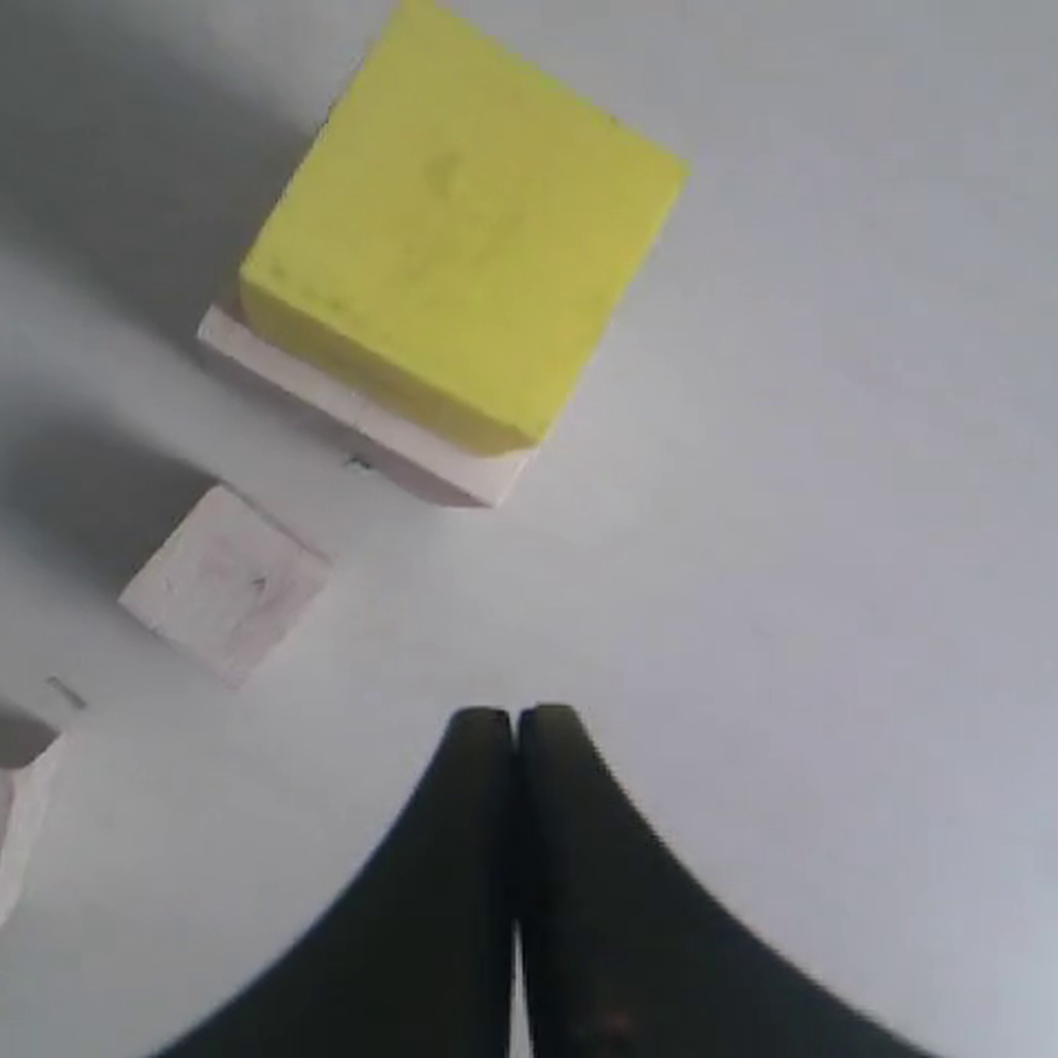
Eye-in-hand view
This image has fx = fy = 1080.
Input: What's the minimum gripper opening that fits around the small cube at (x=228, y=585) (millimeters)?
Output: 38 millimeters
Input: Which is the closer of the two, the yellow cube at (x=452, y=243) or the small cube at (x=228, y=585)?
Output: the yellow cube
